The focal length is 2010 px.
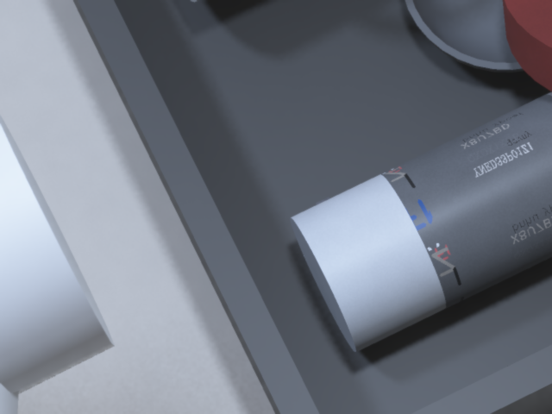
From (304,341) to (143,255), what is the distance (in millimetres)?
79

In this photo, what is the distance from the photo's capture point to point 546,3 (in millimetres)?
786

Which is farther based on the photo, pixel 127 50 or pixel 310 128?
pixel 310 128

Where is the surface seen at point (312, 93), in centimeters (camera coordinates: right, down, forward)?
(1.6, -4.9, 86.5)

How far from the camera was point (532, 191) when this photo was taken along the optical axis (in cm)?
78.3

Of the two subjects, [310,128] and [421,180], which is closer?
[421,180]

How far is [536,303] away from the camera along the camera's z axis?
0.829 m

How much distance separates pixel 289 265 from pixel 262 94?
0.078 metres

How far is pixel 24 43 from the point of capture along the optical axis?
2.906 feet

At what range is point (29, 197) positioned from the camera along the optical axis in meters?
0.488

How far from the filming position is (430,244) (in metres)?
0.780

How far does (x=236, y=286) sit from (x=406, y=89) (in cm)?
14.4

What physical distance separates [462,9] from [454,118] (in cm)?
4.9

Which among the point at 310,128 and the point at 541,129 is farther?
the point at 310,128

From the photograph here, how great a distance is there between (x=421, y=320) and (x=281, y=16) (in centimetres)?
14.9

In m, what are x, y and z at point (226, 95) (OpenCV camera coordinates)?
(-0.021, -0.048, 0.868)

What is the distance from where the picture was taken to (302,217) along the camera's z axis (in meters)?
0.797

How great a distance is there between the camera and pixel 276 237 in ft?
2.777

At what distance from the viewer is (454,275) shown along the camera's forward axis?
78.7 cm

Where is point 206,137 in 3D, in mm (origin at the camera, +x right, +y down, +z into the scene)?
(-30, -30, 862)
